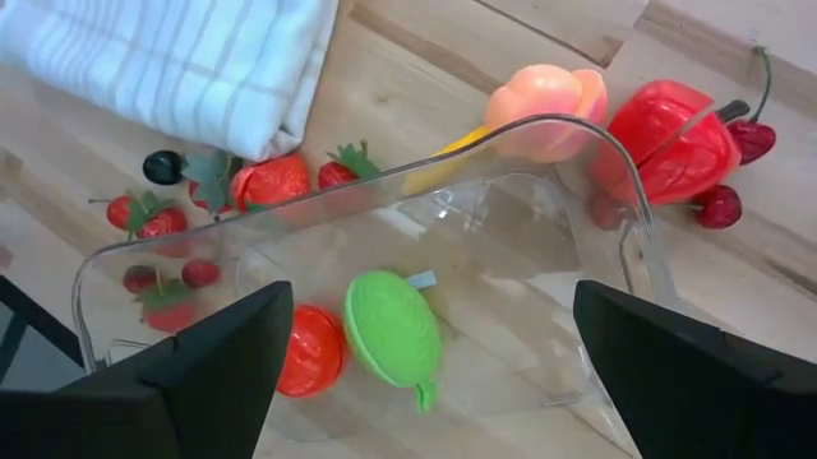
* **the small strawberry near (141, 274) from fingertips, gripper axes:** 20 cm to the left, 8 cm down and 17 cm forward
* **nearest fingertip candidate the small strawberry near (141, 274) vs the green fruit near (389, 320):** the green fruit
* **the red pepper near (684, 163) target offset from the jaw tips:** 12 cm to the right, 2 cm up and 9 cm forward
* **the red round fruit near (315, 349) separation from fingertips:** 16 cm
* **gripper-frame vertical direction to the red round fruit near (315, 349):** down
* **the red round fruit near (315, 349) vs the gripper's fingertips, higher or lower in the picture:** lower
